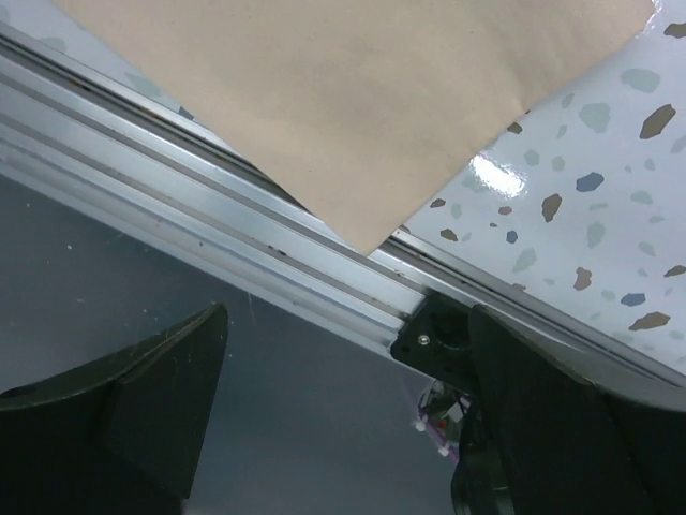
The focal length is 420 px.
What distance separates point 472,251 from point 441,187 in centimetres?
5.4

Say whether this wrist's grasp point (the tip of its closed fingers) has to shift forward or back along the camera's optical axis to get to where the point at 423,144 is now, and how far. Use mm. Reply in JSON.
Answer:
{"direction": "forward", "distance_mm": 111}

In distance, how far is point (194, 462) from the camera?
0.391 ft

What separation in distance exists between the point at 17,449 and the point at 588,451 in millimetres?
90

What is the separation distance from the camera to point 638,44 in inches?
8.59

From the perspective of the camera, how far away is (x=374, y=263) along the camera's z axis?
312 millimetres

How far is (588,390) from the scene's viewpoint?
0.247ft

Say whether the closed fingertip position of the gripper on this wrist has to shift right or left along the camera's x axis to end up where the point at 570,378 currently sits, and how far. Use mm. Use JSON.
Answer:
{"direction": "right", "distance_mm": 44}

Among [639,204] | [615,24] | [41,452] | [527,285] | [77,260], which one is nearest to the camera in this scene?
[41,452]

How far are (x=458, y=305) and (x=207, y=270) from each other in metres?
0.197

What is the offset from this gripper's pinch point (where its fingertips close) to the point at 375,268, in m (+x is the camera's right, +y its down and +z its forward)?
(0.019, -0.014, 0.164)

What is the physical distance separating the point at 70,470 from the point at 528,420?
0.094 m

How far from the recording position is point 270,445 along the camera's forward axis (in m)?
0.443

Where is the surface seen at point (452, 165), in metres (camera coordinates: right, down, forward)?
(0.064, -0.062, 0.265)

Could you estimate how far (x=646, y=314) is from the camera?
0.991ft

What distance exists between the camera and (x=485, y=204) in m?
0.276

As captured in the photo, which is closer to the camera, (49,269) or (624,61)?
(624,61)

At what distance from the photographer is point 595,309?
12.06 inches

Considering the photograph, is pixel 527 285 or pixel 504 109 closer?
pixel 504 109

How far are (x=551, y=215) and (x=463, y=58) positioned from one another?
114mm

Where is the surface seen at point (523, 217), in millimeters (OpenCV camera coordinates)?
(113, -31, 276)

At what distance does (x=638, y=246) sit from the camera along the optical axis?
0.276 metres

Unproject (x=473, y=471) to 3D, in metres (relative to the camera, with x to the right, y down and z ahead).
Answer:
(0.070, 0.119, 0.240)

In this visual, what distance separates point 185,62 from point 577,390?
0.891ft

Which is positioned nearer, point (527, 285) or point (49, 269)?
point (527, 285)

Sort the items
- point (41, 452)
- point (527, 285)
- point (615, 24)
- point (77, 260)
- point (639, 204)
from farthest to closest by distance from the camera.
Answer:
point (77, 260) → point (527, 285) → point (639, 204) → point (615, 24) → point (41, 452)

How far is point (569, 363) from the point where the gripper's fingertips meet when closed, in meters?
0.076
